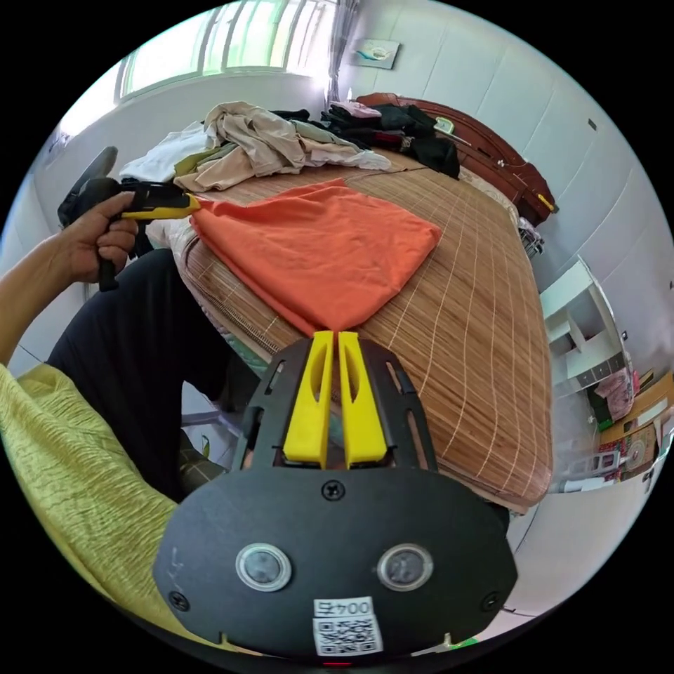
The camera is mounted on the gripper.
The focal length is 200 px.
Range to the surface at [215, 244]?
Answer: About 21.2 centimetres.
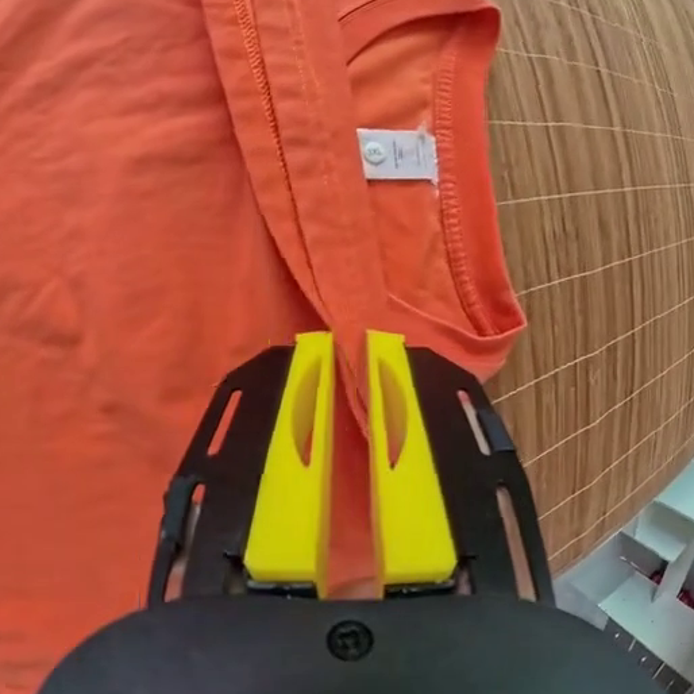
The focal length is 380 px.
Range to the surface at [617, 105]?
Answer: About 23.0 centimetres.
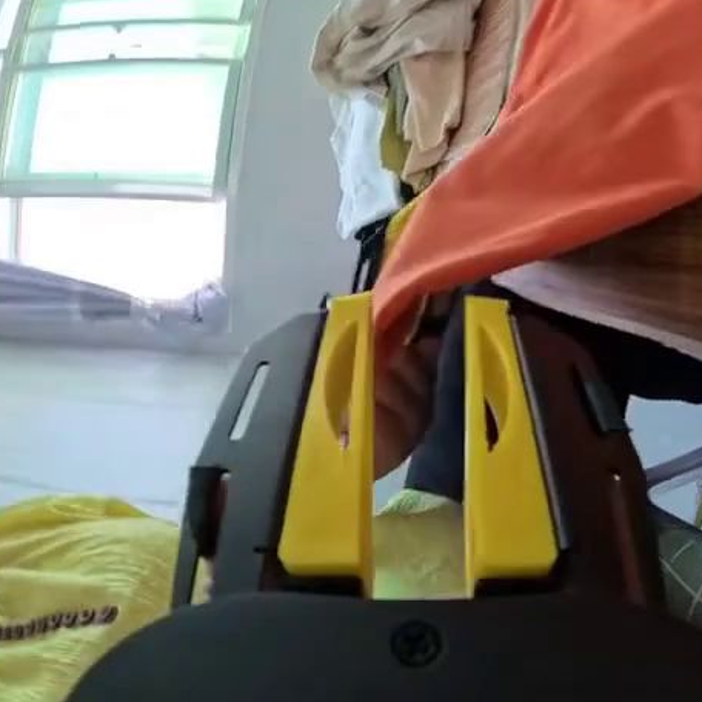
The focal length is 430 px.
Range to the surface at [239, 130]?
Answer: About 169.4 centimetres.
